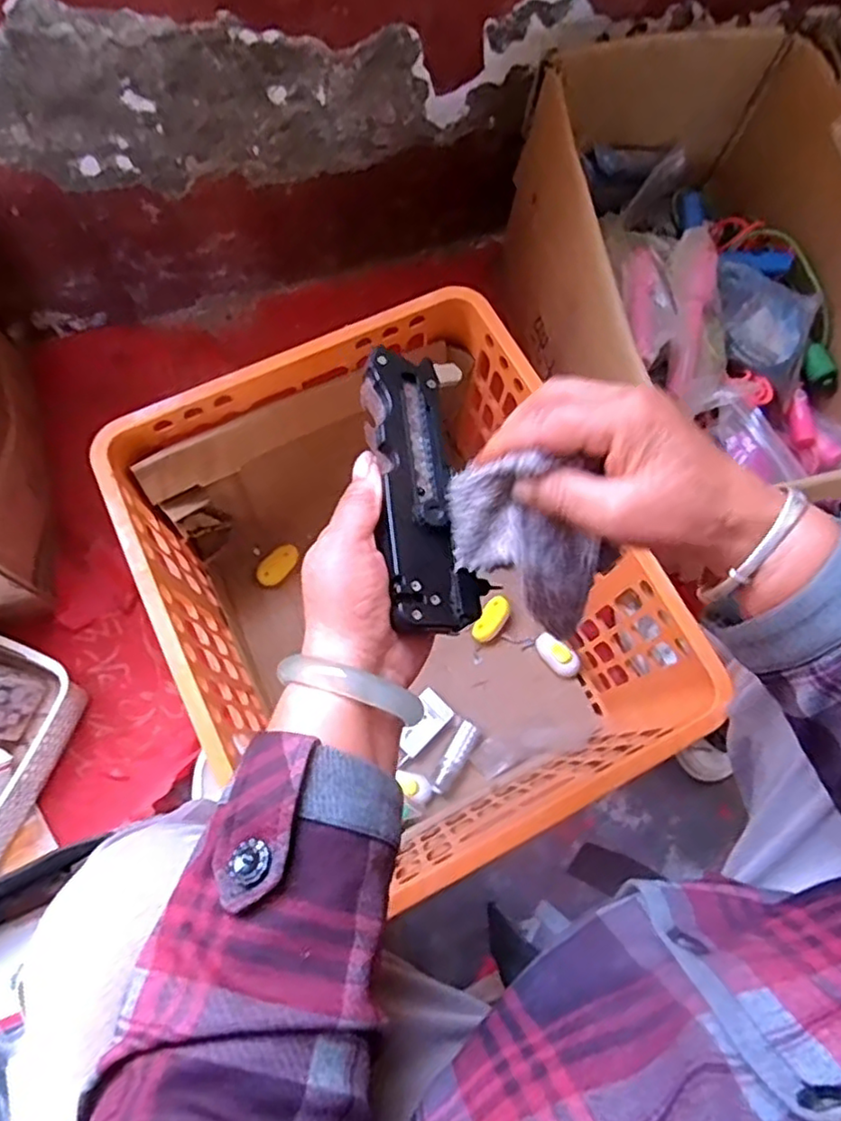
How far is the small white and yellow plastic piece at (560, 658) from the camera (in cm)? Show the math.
Endpoints: (536, 638), (578, 673)
Actual span ≈ 6.7 cm
Apparent span = √((578 − 536)² + (673 − 638)²) = 55 px
Focal length ≈ 650 px
Distance = focal length × actual span ÷ apparent span = 650 × 6.7 ÷ 55 = 79.2 cm
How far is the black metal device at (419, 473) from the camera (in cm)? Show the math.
Endpoints: (390, 349), (448, 634)
Actual span ≈ 15.7 cm
Apparent span = √((448 − 390)² + (634 − 349)²) = 291 px
Distance = focal length × actual span ÷ apparent span = 650 × 15.7 ÷ 291 = 35.1 cm
